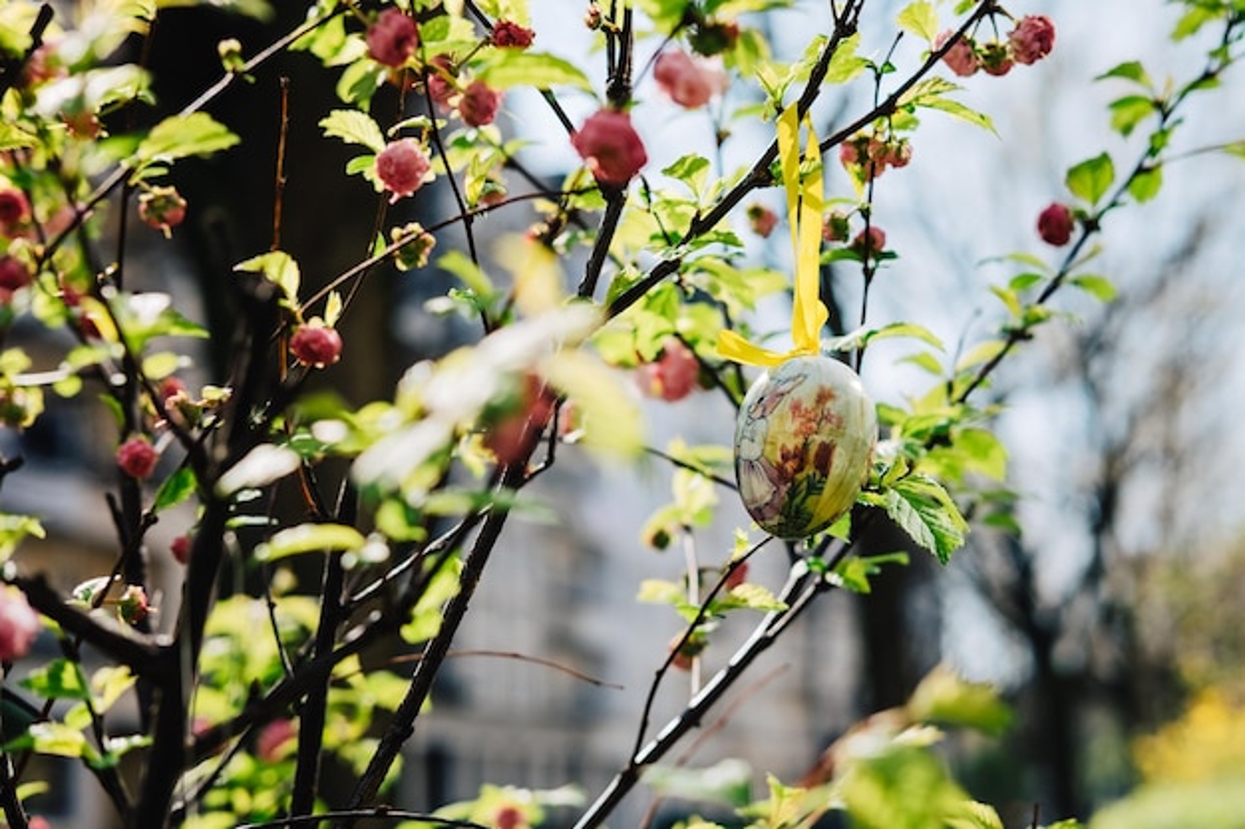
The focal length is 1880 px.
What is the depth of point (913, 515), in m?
0.679
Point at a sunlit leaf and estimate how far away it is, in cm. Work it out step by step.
Location: (183, 140)
Edges: (136, 150), (229, 130)
Apparent size = √((229 - 136)² + (150 - 130)²) = 95 px
Physical size ≈ 3.0 cm
Distance from the camera = focal length · physical size / apparent size = 1880 · 3.0 / 95 = 59.4 cm
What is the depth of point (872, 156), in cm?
77.2
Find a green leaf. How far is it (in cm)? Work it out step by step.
Location: (532, 70)
Edges: (482, 68), (587, 76)
Apparent size = √((587 - 482)² + (76 - 68)²) = 105 px
Physical size ≈ 3.2 cm
Distance from the camera = focal length · physical size / apparent size = 1880 · 3.2 / 105 = 57.3 cm
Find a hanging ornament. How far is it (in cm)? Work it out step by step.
Location: (802, 388)
Edges: (794, 106), (802, 535)
Apparent size = √((802 - 794)² + (535 - 106)²) = 429 px
Physical size ≈ 16.1 cm
Distance from the camera = focal length · physical size / apparent size = 1880 · 16.1 / 429 = 70.6 cm
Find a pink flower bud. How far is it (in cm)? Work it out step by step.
Location: (611, 148)
Edges: (589, 116), (631, 177)
Apparent size = √((631 - 589)² + (177 - 116)²) = 74 px
Physical size ≈ 2.3 cm
Distance from the camera = focal length · physical size / apparent size = 1880 · 2.3 / 74 = 58.4 cm
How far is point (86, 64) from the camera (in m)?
0.581
